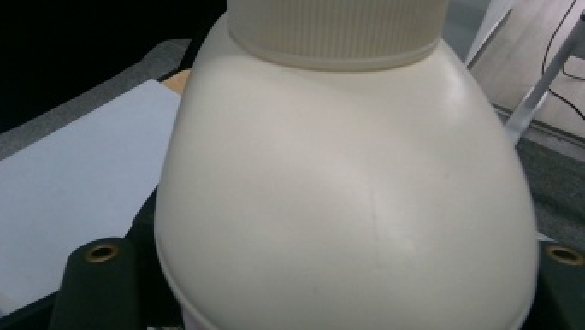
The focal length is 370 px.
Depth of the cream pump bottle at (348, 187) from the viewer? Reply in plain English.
6.1 centimeters.
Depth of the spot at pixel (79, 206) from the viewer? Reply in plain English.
Its depth is about 34.7 centimeters.
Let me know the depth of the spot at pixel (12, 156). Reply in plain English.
The spot at pixel (12, 156) sits about 38.3 centimeters away.
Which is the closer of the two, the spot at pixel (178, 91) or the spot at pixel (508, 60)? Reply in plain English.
The spot at pixel (178, 91), I think.
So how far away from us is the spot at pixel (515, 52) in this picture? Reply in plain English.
The spot at pixel (515, 52) sits about 179.6 centimeters away.
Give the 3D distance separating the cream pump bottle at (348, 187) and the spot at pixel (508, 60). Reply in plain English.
201.2 centimeters
